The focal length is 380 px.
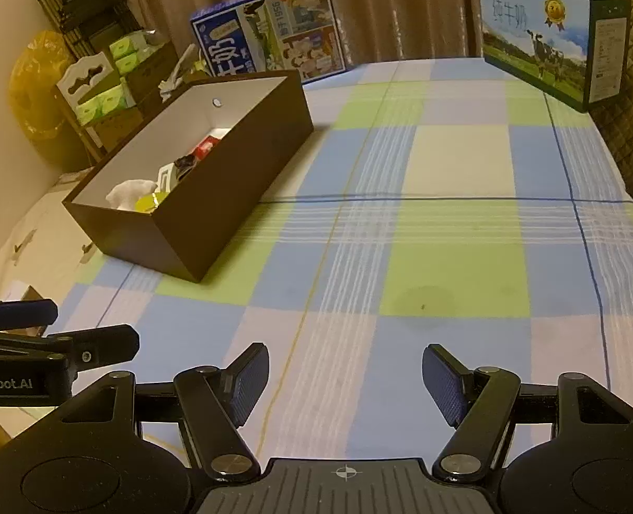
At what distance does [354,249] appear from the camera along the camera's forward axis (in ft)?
1.43

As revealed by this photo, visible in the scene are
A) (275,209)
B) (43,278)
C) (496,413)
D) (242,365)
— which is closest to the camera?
(496,413)

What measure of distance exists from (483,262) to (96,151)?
1.61 meters

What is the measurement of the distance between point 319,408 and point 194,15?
73.1 cm

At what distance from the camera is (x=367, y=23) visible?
147.8cm

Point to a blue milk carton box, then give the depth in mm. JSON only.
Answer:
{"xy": [273, 35], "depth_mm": 683}

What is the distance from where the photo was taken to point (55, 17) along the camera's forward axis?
4.237ft

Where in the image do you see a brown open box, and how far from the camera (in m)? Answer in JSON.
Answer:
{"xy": [221, 209], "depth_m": 0.476}

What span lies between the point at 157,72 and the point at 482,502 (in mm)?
1612

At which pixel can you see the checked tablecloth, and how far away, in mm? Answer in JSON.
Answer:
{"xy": [451, 236], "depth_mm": 410}

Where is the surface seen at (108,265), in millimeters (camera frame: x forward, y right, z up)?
(541, -320, -12)

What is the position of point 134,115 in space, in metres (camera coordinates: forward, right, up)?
(1.237, -0.662, 0.504)

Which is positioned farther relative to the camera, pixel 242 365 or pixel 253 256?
pixel 253 256

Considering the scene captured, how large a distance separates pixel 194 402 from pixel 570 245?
1.340 ft

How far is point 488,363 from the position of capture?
302mm

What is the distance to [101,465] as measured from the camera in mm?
52

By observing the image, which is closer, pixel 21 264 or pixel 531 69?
pixel 531 69

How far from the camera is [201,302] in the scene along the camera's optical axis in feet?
1.44

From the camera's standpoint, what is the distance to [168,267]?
46.8 cm

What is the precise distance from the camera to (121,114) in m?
1.23

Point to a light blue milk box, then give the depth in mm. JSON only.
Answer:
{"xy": [555, 33], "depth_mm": 456}
